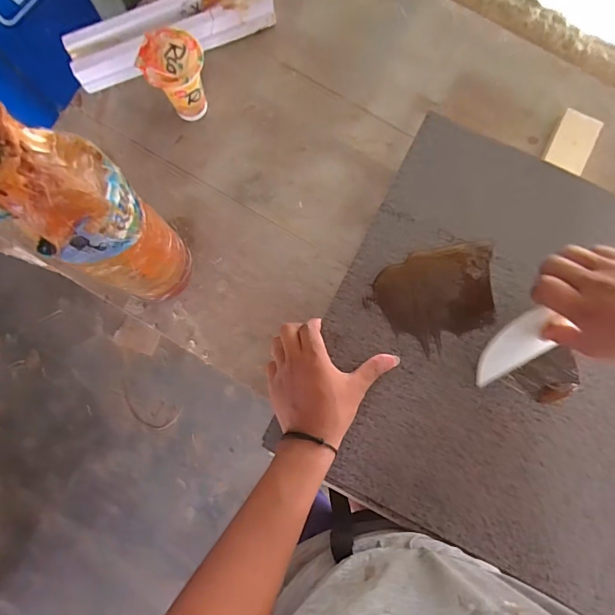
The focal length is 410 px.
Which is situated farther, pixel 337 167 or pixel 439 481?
pixel 337 167

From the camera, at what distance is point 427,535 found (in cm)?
41.8

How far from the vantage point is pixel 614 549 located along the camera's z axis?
1.378ft

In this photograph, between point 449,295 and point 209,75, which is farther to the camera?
point 209,75

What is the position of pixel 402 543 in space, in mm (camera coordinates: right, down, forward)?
(95, 237, 409)

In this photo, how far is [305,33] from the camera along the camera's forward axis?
574mm

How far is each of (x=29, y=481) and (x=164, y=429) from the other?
0.428m

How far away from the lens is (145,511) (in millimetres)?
1259

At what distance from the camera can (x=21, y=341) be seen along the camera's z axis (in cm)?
134.9

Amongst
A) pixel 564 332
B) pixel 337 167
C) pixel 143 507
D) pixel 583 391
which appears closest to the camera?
pixel 564 332

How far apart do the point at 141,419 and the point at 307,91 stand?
1116mm

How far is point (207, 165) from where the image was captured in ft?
1.811

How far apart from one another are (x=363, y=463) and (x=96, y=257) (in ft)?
1.057

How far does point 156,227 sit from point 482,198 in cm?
35.3

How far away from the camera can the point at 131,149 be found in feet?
1.792

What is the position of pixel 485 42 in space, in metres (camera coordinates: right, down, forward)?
(0.235, -0.350, 0.538)

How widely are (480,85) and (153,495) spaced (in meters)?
1.335

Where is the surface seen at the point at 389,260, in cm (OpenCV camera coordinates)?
(9.1, -5.3, 45.6)

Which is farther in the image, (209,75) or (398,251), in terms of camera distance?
(209,75)

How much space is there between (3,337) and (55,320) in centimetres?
17.6

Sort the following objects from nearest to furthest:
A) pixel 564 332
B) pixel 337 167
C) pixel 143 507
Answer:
pixel 564 332
pixel 337 167
pixel 143 507

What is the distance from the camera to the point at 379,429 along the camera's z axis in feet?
1.429

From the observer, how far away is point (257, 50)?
0.571m
